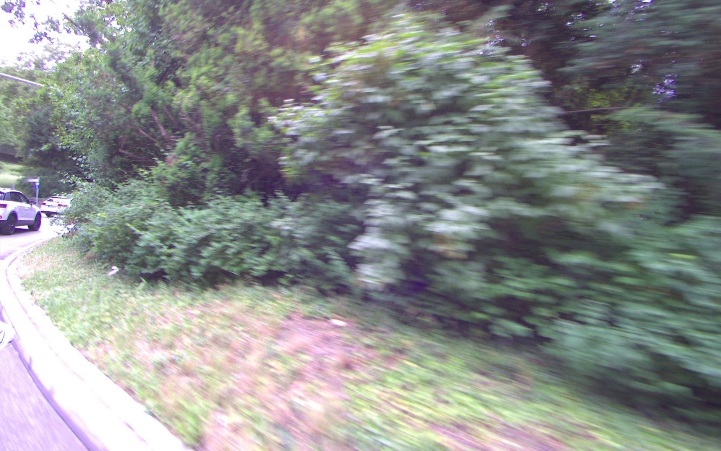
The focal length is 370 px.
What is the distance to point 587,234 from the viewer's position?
110 inches

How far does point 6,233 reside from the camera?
41.3 ft

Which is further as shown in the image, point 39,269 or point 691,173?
point 39,269

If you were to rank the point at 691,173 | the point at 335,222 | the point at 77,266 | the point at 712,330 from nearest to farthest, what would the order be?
1. the point at 712,330
2. the point at 691,173
3. the point at 335,222
4. the point at 77,266

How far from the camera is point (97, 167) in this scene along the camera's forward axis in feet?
22.7

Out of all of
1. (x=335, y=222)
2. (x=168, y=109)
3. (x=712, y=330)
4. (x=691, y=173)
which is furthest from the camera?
(x=168, y=109)

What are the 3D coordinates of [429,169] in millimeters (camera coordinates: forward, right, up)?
(2693, 488, 461)

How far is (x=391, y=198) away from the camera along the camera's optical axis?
9.12 ft

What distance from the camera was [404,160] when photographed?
107 inches

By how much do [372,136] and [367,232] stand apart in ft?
3.09

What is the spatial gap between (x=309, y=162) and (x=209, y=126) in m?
2.18

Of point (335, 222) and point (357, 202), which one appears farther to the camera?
point (357, 202)

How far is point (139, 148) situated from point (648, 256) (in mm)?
6537

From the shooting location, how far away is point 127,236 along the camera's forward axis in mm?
5375

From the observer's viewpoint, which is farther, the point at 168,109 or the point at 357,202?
the point at 168,109

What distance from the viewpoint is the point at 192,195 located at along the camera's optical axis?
5.16 m

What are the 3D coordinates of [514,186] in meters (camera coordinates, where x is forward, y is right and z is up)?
(2.47, 1.01, 0.32)

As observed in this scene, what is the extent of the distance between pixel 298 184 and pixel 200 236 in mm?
1350

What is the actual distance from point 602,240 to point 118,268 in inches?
266

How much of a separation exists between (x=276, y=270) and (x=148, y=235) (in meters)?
1.89

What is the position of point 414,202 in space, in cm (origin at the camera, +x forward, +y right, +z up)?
(273, 38, 24)

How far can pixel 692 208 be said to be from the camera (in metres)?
4.72

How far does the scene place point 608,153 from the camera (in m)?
3.28
